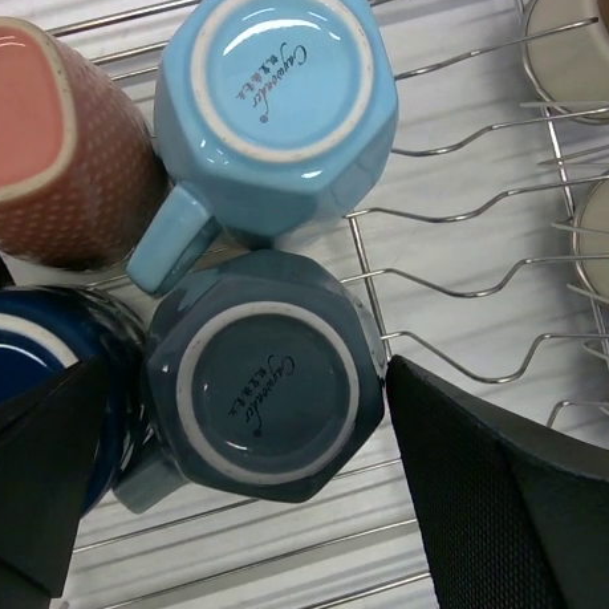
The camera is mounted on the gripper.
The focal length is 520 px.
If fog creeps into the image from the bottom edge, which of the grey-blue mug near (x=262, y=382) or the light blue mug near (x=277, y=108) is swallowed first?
The grey-blue mug.
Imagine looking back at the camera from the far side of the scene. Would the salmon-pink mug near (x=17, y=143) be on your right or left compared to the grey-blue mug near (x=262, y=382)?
Right.
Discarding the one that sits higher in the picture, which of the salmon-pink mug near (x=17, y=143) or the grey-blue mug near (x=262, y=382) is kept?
The grey-blue mug.
